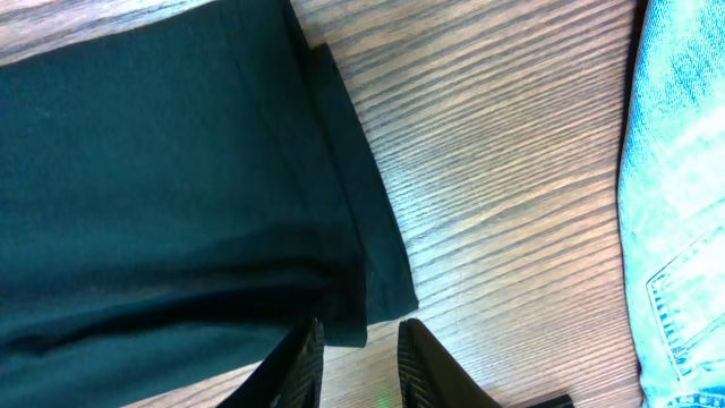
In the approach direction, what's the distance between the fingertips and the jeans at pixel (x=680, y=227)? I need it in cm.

approximately 10.8 cm

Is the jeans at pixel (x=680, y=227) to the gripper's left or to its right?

right

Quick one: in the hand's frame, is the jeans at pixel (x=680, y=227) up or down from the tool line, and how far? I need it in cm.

2.5 cm down

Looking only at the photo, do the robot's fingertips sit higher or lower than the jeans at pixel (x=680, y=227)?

lower

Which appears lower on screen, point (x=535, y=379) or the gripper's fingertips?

point (x=535, y=379)

